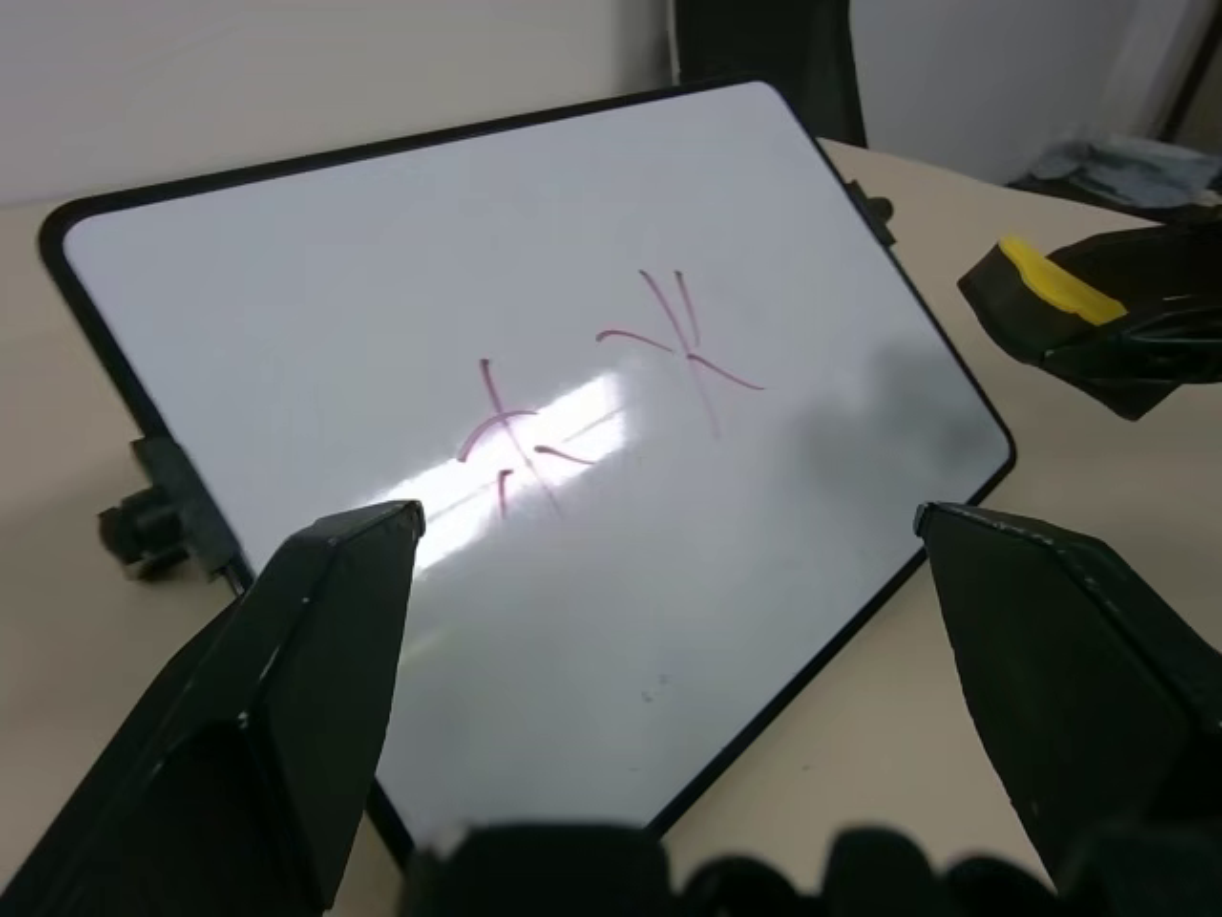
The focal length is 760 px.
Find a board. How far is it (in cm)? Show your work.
Location: (617, 333)
Edges: (388, 141), (764, 721)
Apparent span = sqrt((764 - 388)^2 + (721 - 141)^2) = 691 px
True span: about 19.5 cm
Depth = focal length * true span / apparent span = 760 * 19.5 / 691 = 21.4 cm
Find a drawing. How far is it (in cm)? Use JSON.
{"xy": [697, 362], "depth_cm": 24.1}
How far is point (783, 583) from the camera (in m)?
0.229
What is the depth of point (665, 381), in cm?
23.2
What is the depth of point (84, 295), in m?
0.158
